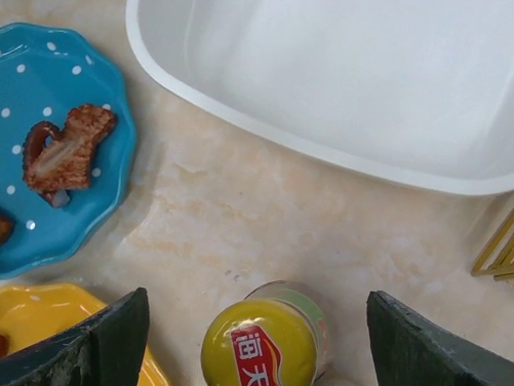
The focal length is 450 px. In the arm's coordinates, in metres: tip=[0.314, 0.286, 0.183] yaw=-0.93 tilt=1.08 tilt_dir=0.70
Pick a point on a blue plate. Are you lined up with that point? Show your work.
Blue plate: pixel (28, 71)
Spot straight below the gripper: (257, 299)
Gap right in the picture ≈ -0.205 m
Gap up in the picture ≈ 0.193 m
Picture right, in the arm's axes = (cos(yaw), sin(yaw)) = (cos(-0.93), sin(-0.93)) = (0.598, -0.802)
Picture up, in the arm's axes = (-sin(yaw), cos(yaw)) = (0.802, 0.598)
Move = gap right × picture right + gap up × picture up = -0.205 × (0.598, -0.802) + 0.193 × (0.802, 0.598) = (0.032, 0.280) m
Target = tip + move = (0.314, 0.286) + (0.032, 0.280) = (0.346, 0.566) m
Length of the move = √(0.032² + 0.280²) = 0.282 m
Lined up (within 0.02 m)? 0.282 ≥ 0.02, so no
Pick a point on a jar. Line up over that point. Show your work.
Jar: pixel (264, 357)
Spot straight below the gripper: (257, 299)
Gap right in the picture ≈ 0.005 m
Gap up in the picture ≈ -0.017 m
Picture right, in the arm's axes = (cos(yaw), sin(yaw)) = (cos(-0.93), sin(-0.93)) = (0.598, -0.802)
Picture up, in the arm's axes = (-sin(yaw), cos(yaw)) = (0.802, 0.598)
Move = gap right × picture right + gap up × picture up = 0.005 × (0.598, -0.802) + (-0.017) × (0.802, 0.598) = (-0.011, -0.014) m
Target = tip + move = (0.314, 0.286) + (-0.011, -0.014) = (0.303, 0.272) m
Length of the move = √((-0.011)² + (-0.014)²) = 0.018 m
Lined up already (within 0.02 m)? 0.018 < 0.02, so yes
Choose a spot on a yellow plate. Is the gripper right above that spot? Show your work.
Yellow plate: pixel (28, 312)
Spot straight below the gripper: (257, 299)
Gap right in the picture ≈ -0.189 m
Gap up in the picture ≈ 0.002 m
Picture right, in the arm's axes = (cos(yaw), sin(yaw)) = (cos(-0.93), sin(-0.93)) = (0.598, -0.802)
Picture up, in the arm's axes = (-sin(yaw), cos(yaw)) = (0.802, 0.598)
Move = gap right × picture right + gap up × picture up = -0.189 × (0.598, -0.802) + 0.002 × (0.802, 0.598) = (-0.111, 0.153) m
Target = tip + move = (0.314, 0.286) + (-0.111, 0.153) = (0.203, 0.439) m
Length of the move = √((-0.111)² + 0.153²) = 0.189 m
Lined up (within 0.02 m)? 0.189 ≥ 0.02, so no
